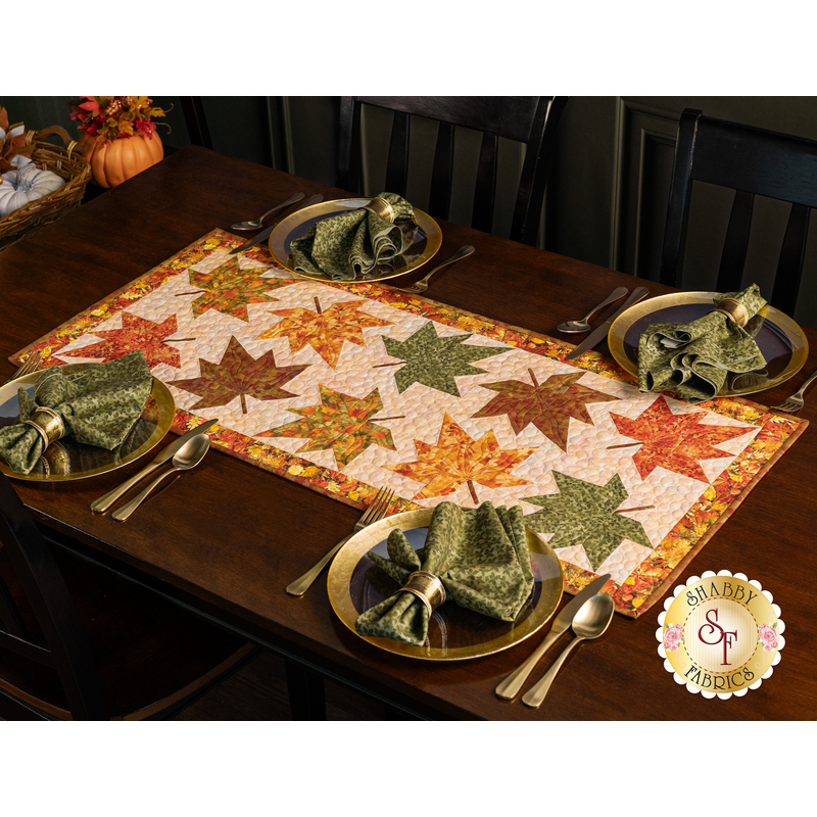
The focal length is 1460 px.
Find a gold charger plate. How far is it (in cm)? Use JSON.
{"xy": [449, 616], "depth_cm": 187.0}
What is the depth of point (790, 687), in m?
1.783
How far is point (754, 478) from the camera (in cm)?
206.4
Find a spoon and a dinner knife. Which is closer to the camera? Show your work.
Spoon: at (583, 631), depth ~ 184.9 cm
Dinner knife: at (148, 468), depth ~ 212.0 cm
Depths: 184.9 < 212.0
Answer: spoon
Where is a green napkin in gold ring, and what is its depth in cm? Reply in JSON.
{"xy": [462, 570], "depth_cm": 187.0}
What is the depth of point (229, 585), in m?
1.939
